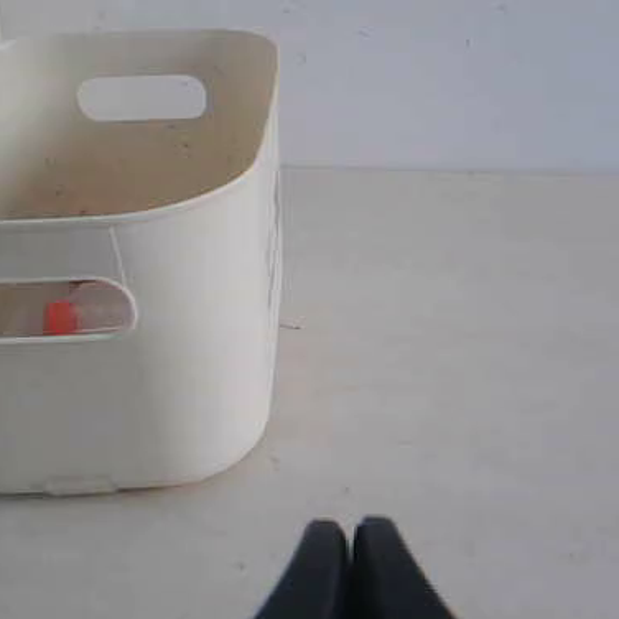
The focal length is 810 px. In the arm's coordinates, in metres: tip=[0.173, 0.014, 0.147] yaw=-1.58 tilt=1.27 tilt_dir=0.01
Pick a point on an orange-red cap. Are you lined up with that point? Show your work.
Orange-red cap: pixel (60, 318)
Spot straight below the gripper: below the image
Error right in the image ≈ -0.179 m
Error up in the image ≈ 0.315 m
Image right, in the arm's axes = (cos(yaw), sin(yaw)) = (cos(-1.58), sin(-1.58)) = (-0.009, -1.000)
Image up, in the arm's axes = (-sin(yaw), cos(yaw)) = (1.000, -0.009)
Move = error right · image right + error up · image up = -0.179 · (-0.009, -1.000) + 0.315 · (1.000, -0.009) = (0.317, 0.176) m
New position = tip + move = (0.173, 0.014) + (0.317, 0.176) = (0.490, 0.190) m
Length of the move = √(0.317² + 0.176²) = 0.363 m
Lined up (within 0.02 m)? 0.363 ≥ 0.02, so no
